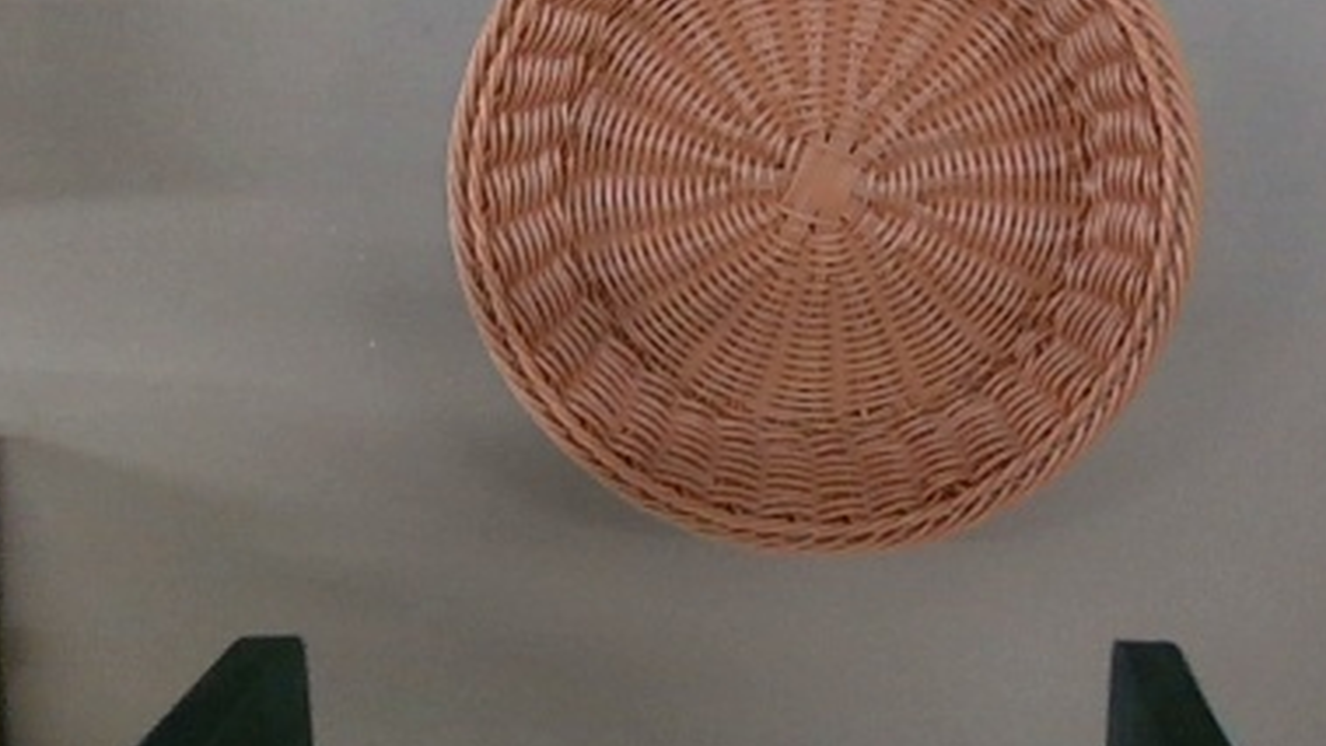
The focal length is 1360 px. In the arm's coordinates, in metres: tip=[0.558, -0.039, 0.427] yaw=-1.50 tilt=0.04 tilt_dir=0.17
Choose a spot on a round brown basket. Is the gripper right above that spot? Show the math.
Round brown basket: at (830, 134)
Going straight down, the gripper lands at: (790, 224)
Offset right in the image ~ 0.017 m
Offset up in the image ~ 0.038 m
Image right, in the arm's axes = (cos(yaw), sin(yaw)) = (cos(-1.50), sin(-1.50)) = (0.071, -0.997)
Image up, in the arm's axes = (-sin(yaw), cos(yaw)) = (0.997, 0.071)
Move = offset right * image right + offset up * image up = 0.017 * (0.071, -0.997) + 0.038 * (0.997, 0.071) = (0.039, -0.014) m
New position = tip + move = (0.558, -0.039) + (0.039, -0.014) = (0.597, -0.053) m
Length of the move = sqrt(0.039**2 + (-0.014)**2) = 0.041 m
Lined up (within 0.02 m)? 0.041 >= 0.02, so no
